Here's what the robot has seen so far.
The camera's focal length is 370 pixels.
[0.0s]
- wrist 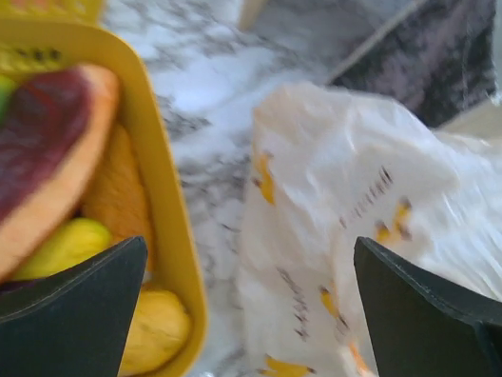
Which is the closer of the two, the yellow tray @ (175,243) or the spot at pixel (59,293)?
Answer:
spot at pixel (59,293)
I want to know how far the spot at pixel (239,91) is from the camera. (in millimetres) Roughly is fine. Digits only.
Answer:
519
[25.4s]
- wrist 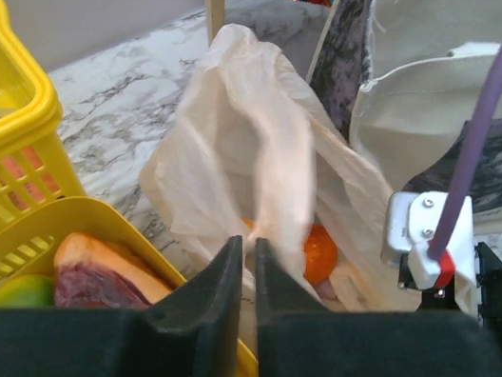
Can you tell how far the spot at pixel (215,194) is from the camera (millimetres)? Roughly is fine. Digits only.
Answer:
209
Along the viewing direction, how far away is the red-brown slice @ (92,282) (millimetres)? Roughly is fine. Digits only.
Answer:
350
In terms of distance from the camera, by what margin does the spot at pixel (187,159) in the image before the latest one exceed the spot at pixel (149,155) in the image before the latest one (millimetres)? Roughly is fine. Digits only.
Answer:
100
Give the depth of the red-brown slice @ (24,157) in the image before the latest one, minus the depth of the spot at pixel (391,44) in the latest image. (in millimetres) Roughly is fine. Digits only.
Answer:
-107
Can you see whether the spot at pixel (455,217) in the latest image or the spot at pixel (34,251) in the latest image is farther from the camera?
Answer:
spot at pixel (34,251) in the latest image
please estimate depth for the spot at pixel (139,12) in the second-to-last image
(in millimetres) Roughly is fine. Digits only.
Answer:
493
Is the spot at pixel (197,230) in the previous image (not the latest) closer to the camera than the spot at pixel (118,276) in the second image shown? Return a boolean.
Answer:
False
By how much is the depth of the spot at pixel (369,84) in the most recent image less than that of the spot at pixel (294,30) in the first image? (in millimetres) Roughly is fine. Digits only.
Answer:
380
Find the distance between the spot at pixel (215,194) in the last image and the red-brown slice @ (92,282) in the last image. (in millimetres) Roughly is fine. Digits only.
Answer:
208
